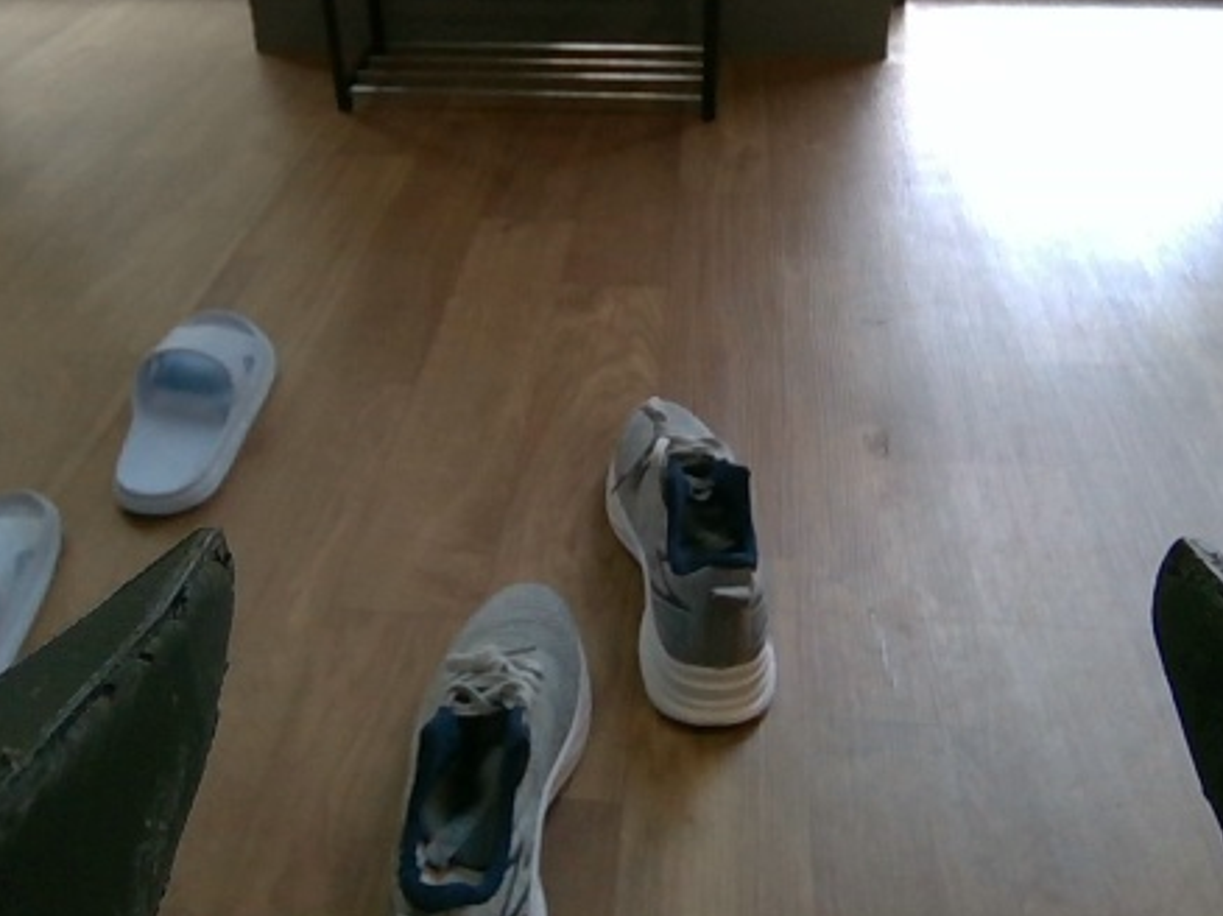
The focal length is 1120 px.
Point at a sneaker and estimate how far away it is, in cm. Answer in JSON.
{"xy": [674, 487], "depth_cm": 66.7}
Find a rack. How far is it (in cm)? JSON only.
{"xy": [383, 54], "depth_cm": 164.4}
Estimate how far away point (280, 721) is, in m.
0.69
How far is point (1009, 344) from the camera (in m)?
1.00
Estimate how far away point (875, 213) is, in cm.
122.3
